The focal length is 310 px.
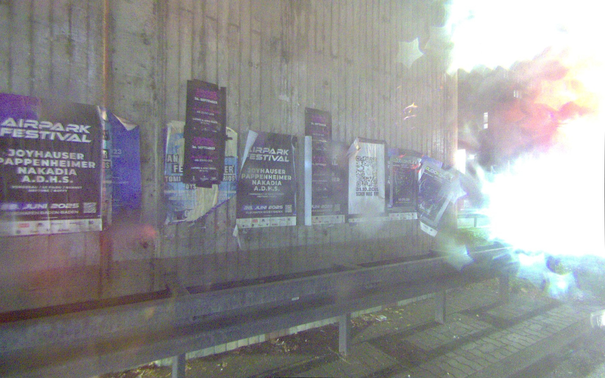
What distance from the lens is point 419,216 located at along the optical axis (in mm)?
3915

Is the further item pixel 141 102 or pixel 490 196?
pixel 490 196

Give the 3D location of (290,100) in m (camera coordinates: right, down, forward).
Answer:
(-0.13, -0.84, 2.98)

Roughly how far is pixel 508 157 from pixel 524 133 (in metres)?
14.9

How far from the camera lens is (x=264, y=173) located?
2.85 meters

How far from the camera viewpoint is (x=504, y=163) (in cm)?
3654

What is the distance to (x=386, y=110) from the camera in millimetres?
3702

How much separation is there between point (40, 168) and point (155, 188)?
681mm

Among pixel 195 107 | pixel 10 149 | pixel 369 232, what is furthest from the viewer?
pixel 369 232

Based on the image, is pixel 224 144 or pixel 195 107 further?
pixel 224 144

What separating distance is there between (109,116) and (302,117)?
1.63m

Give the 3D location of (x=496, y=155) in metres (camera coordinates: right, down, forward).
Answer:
(26.75, -4.83, 43.26)

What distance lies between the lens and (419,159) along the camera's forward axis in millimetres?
3825

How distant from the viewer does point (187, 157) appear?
249cm

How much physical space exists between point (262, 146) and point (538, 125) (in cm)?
6288

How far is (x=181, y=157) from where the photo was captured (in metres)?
2.45

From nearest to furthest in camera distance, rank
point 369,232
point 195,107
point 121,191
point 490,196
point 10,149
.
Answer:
point 10,149 → point 121,191 → point 195,107 → point 369,232 → point 490,196

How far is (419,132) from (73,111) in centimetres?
359

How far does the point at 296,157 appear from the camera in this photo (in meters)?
3.02

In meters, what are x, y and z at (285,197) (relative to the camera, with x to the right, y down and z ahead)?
(-0.19, 0.06, 2.94)

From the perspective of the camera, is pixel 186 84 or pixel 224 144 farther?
pixel 224 144

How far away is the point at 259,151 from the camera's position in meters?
2.84

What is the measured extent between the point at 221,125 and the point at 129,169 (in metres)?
0.77
